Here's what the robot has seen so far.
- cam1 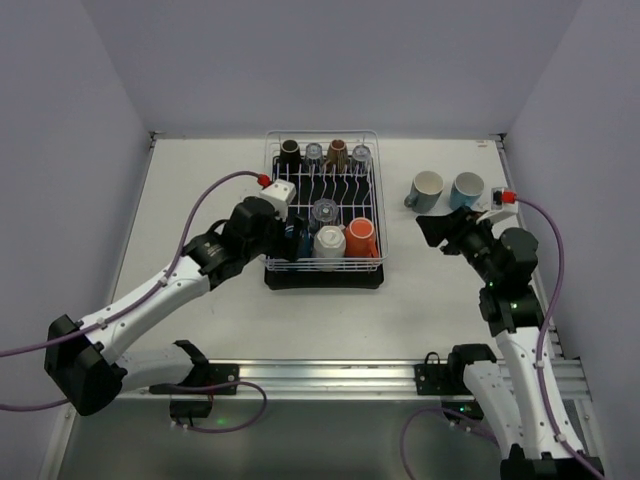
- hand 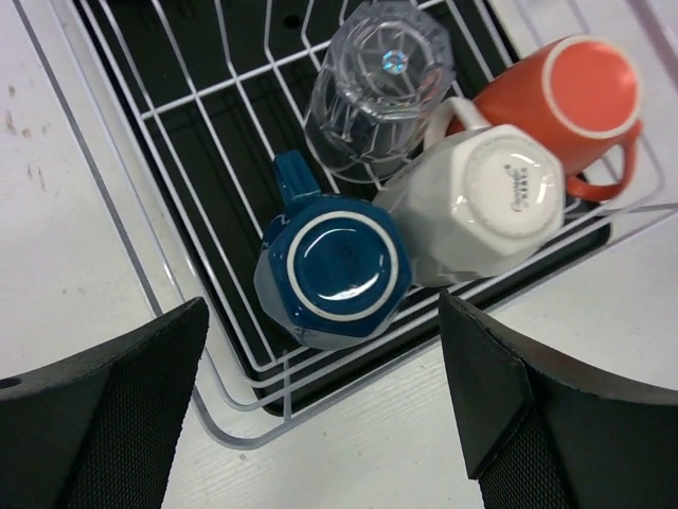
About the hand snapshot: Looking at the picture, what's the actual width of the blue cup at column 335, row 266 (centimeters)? 7.0 centimetres
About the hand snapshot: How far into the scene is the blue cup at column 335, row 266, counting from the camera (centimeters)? 17.3 centimetres
